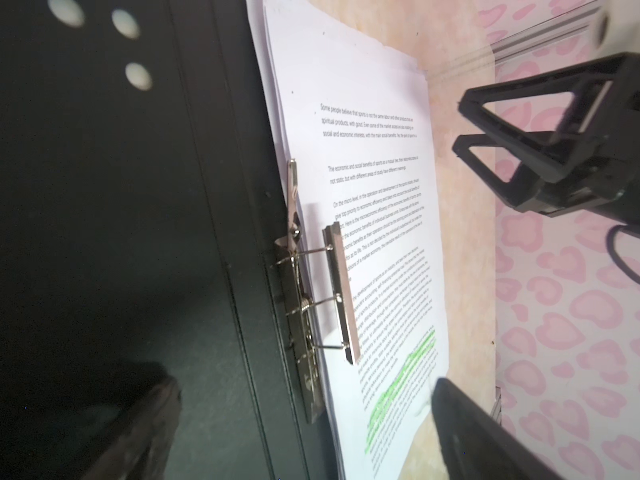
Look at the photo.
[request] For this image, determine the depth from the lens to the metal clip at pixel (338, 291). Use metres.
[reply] 0.134 m
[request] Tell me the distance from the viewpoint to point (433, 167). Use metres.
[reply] 0.306 m
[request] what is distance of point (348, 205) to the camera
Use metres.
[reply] 0.173 m
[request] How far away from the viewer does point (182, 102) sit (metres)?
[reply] 0.096 m
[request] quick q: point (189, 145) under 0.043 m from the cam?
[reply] no
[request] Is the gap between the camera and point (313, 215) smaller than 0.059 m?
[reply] no
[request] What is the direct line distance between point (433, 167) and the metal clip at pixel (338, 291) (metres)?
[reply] 0.230 m
